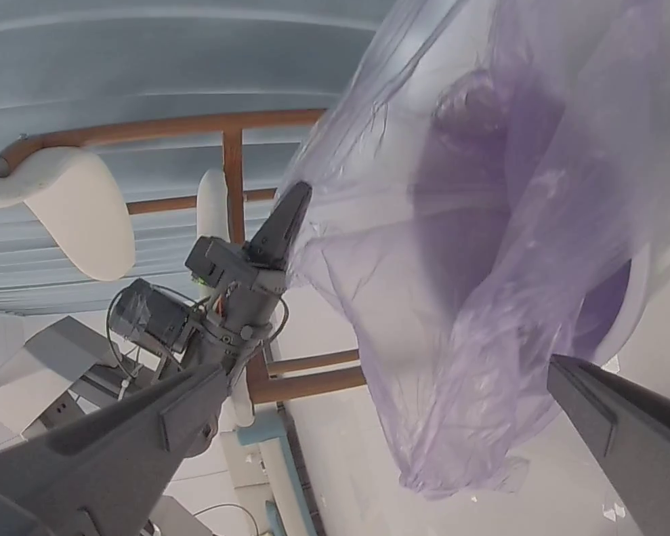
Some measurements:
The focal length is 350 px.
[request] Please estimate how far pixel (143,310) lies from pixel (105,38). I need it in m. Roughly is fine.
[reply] Close to 0.47 m.
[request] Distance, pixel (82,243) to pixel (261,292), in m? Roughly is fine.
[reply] Approximately 0.61 m.
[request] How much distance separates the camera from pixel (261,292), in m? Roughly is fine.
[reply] I'd say 0.31 m.
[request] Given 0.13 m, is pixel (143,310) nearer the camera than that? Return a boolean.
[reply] false
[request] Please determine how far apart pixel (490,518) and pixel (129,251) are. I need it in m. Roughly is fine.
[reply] Looks like 0.98 m.
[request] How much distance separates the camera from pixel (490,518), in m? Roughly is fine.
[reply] Approximately 0.66 m.
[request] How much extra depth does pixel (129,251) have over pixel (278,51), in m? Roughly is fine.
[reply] Approximately 0.20 m.
